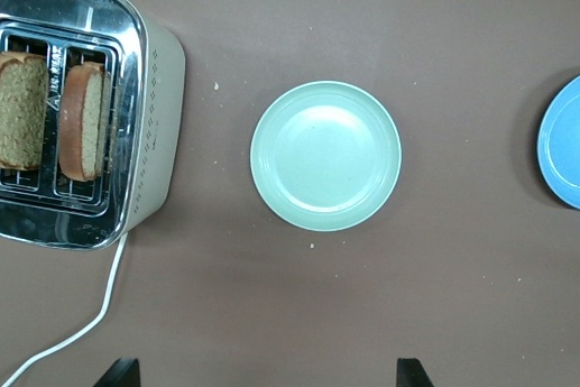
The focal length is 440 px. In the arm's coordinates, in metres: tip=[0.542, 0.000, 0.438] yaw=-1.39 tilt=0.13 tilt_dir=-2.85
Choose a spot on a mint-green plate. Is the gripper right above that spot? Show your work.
Mint-green plate: at (324, 159)
Spot straight below the gripper: (284, 178)
Gap right in the picture ≈ 0.055 m
Gap up in the picture ≈ 0.023 m
Picture right, in the arm's axes = (cos(yaw), sin(yaw)) = (cos(-1.39), sin(-1.39)) = (0.180, -0.984)
Picture up, in the arm's axes = (-sin(yaw), cos(yaw)) = (0.984, 0.180)
Move = gap right × picture right + gap up × picture up = 0.055 × (0.180, -0.984) + 0.023 × (0.984, 0.180) = (0.033, -0.050) m
Target = tip + move = (0.542, 0.000) + (0.033, -0.050) = (0.575, -0.050) m
Length of the move = √(0.033² + (-0.050)²) = 0.060 m
Lined up (within 0.02 m)? 0.060 ≥ 0.02, so no
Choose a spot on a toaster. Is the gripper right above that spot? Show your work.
Toaster: at (71, 21)
Spot straight below the gripper: (284, 178)
Gap right in the picture ≈ -0.182 m
Gap up in the picture ≈ 0.173 m
Picture right, in the arm's axes = (cos(yaw), sin(yaw)) = (cos(-1.39), sin(-1.39)) = (0.180, -0.984)
Picture up, in the arm's axes = (-sin(yaw), cos(yaw)) = (0.984, 0.180)
Move = gap right × picture right + gap up × picture up = -0.182 × (0.180, -0.984) + 0.173 × (0.984, 0.180) = (0.137, 0.210) m
Target = tip + move = (0.542, 0.000) + (0.137, 0.210) = (0.679, 0.210) m
Length of the move = √(0.137² + 0.210²) = 0.251 m
Lined up (within 0.02 m)? 0.251 ≥ 0.02, so no
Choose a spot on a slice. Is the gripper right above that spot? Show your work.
Slice: at (8, 83)
Spot straight below the gripper: (284, 178)
Gap right in the picture ≈ -0.231 m
Gap up in the picture ≈ 0.121 m
Picture right, in the arm's axes = (cos(yaw), sin(yaw)) = (cos(-1.39), sin(-1.39)) = (0.180, -0.984)
Picture up, in the arm's axes = (-sin(yaw), cos(yaw)) = (0.984, 0.180)
Move = gap right × picture right + gap up × picture up = -0.231 × (0.180, -0.984) + 0.121 × (0.984, 0.180) = (0.077, 0.249) m
Target = tip + move = (0.542, 0.000) + (0.077, 0.249) = (0.619, 0.249) m
Length of the move = √(0.077² + 0.249²) = 0.261 m
Lined up (within 0.02 m)? 0.261 ≥ 0.02, so no
